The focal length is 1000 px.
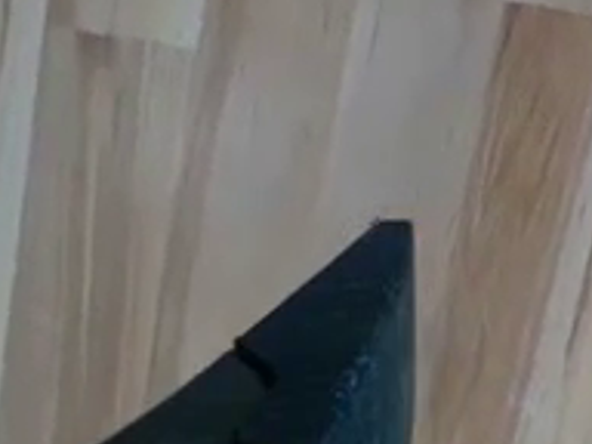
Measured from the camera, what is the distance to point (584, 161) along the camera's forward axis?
30.9 centimetres

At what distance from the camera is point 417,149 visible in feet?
1.015

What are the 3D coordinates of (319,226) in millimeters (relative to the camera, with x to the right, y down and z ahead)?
(8, 1, 318)

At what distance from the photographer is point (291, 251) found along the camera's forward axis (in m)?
0.321

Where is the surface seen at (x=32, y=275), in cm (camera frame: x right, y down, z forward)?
(-7.9, 1.5, 32.5)

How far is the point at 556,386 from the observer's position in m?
0.335

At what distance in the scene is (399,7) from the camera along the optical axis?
29.5cm

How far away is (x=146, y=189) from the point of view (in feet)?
1.035

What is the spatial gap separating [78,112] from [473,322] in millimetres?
140

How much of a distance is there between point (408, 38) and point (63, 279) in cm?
12.9

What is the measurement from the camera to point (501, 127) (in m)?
0.306

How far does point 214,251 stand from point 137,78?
0.059m

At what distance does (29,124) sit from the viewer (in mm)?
310

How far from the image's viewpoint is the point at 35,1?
298 millimetres

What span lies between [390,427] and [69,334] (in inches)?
10.28

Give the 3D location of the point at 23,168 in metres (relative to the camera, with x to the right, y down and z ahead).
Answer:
(-0.080, -0.017, 0.314)
